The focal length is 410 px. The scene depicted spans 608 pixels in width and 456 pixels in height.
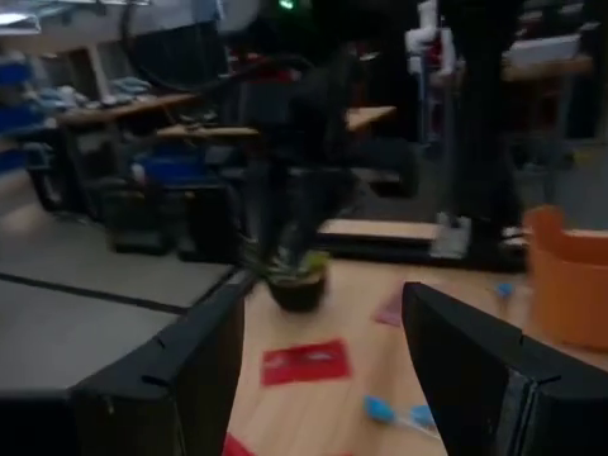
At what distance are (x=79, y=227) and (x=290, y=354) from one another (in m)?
3.633

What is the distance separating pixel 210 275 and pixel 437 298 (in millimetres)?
2521

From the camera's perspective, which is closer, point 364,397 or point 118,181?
point 364,397

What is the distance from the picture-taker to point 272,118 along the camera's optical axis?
0.296 meters

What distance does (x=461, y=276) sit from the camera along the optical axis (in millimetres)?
674

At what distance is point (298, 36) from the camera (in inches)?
12.49

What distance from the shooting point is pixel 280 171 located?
1.129 feet

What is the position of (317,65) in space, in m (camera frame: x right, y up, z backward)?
(0.011, 0.134, -0.340)

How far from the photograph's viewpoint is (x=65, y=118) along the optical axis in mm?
3214

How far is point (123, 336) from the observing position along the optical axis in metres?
2.028

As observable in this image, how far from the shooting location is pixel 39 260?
3011 millimetres

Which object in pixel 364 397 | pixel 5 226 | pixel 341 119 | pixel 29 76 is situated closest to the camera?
pixel 341 119

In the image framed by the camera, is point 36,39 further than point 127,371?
Yes

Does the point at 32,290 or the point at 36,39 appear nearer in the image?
the point at 32,290

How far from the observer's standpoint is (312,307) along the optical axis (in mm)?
627

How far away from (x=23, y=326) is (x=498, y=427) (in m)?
2.727

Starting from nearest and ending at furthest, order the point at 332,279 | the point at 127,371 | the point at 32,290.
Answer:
the point at 127,371 < the point at 332,279 < the point at 32,290

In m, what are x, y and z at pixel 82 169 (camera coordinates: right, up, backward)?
(-1.881, 0.502, -3.378)

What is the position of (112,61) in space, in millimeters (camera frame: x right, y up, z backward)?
(-1891, 1641, -3927)

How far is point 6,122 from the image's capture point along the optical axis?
3344 mm

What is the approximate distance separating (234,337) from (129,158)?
139.21 inches

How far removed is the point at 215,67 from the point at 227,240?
2.197 m

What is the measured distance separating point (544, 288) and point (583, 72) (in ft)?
7.078
